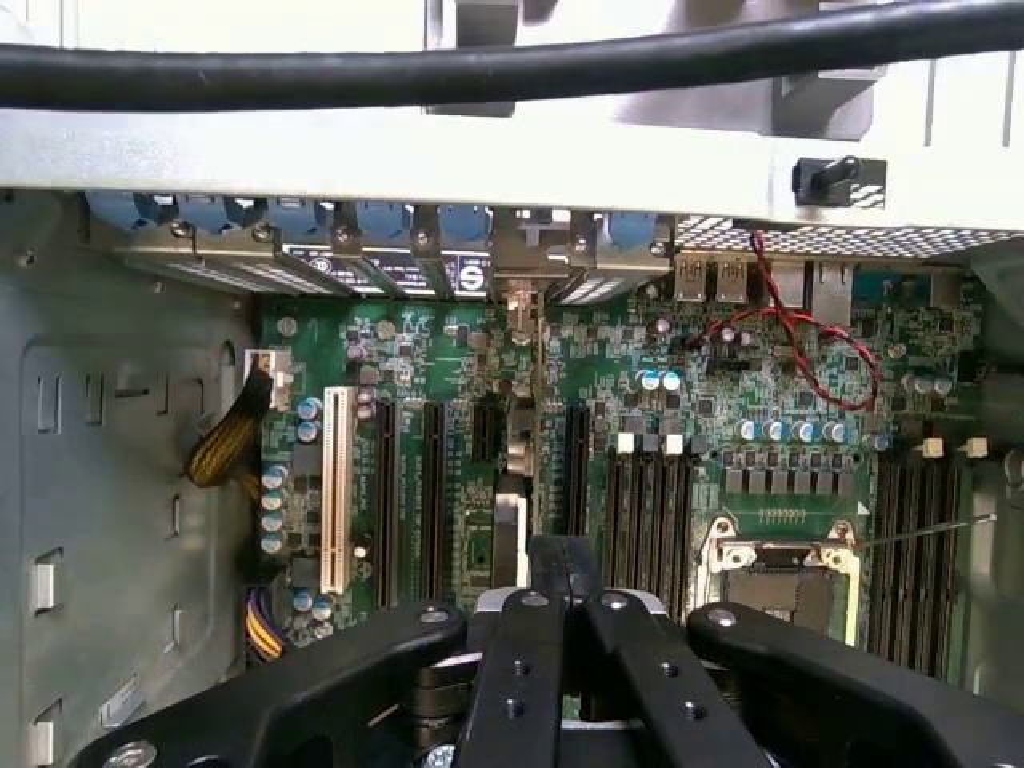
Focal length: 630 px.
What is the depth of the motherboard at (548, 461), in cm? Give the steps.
Actual size ≈ 31.7 cm
Edges: (262, 451), (969, 476)
Apparent size = sqrt((969 - 262)^2 + (476 - 451)^2) = 707 px
Depth = focal length * actual size / apparent size = 630 * 31.7 / 707 = 28.2 cm
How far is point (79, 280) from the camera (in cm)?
15.5
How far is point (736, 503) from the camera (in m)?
0.282
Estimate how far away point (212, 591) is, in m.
0.245
